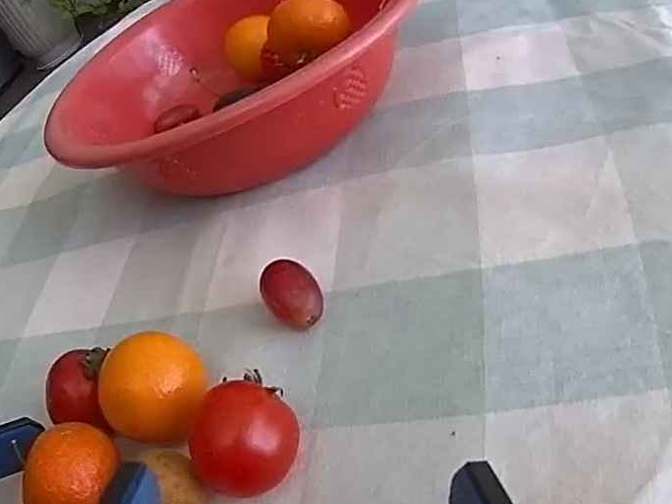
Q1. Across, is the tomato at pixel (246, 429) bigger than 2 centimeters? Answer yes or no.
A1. Yes.

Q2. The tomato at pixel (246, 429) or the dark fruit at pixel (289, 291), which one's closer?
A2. The tomato.

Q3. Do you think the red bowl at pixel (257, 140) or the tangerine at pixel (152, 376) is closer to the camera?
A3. The tangerine.

